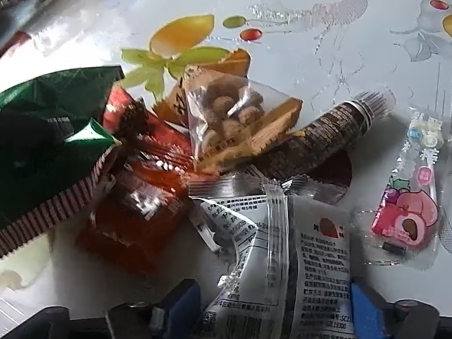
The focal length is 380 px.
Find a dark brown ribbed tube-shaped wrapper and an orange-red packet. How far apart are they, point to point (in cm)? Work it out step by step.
Dark brown ribbed tube-shaped wrapper: at (338, 126), depth ≈ 20.1 cm
Orange-red packet: at (133, 212), depth ≈ 18.3 cm
Gap across the image ≈ 11.5 cm
Depth gap = 20.1 - 18.3 = 1.8 cm
Straight-line distance = √(gap across the image² + depth gap²) = √(11.5² + 1.8²) = 11.6 cm
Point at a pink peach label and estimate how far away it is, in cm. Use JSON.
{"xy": [410, 196], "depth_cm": 19.1}
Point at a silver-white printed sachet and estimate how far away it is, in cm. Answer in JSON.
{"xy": [308, 279], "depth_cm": 13.2}
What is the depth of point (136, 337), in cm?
7.6
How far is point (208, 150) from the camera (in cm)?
18.3
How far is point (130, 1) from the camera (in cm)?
34.3
